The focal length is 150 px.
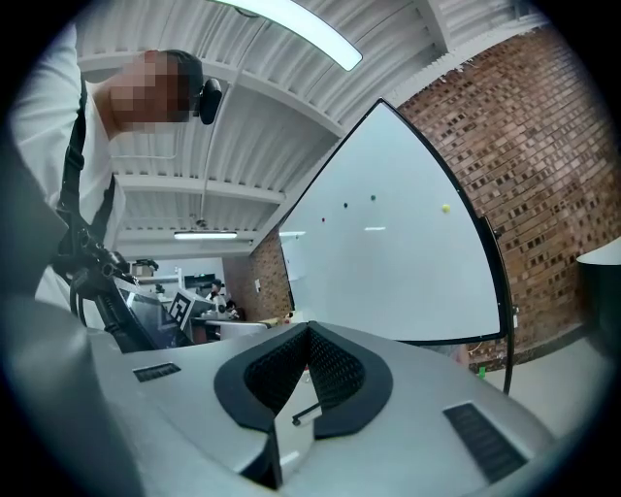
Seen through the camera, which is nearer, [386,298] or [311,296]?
[386,298]

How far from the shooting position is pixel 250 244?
398.6cm

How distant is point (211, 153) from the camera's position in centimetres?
135.3

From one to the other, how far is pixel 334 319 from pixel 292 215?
776 mm

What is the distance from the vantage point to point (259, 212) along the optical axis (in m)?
3.090

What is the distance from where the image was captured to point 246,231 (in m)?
3.677

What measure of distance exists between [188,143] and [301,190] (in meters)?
1.747

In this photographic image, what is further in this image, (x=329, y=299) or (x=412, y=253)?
(x=329, y=299)

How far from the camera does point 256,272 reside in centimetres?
367.7

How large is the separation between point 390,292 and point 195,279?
5.378m

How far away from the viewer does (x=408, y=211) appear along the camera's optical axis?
1.401 feet

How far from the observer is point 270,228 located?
3086mm

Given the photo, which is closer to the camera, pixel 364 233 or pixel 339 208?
pixel 364 233

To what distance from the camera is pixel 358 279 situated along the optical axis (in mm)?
623

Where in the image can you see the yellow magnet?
(445, 208)

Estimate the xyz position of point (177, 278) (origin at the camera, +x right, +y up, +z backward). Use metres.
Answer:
(-2.575, -0.593, -2.224)

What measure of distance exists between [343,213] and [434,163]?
415mm

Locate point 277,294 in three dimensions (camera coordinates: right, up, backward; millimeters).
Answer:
(-684, -971, -2896)
